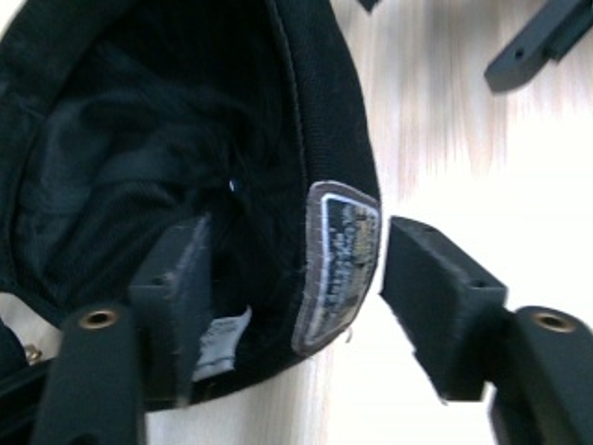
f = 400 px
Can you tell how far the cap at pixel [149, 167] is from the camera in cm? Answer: ~19.0 cm
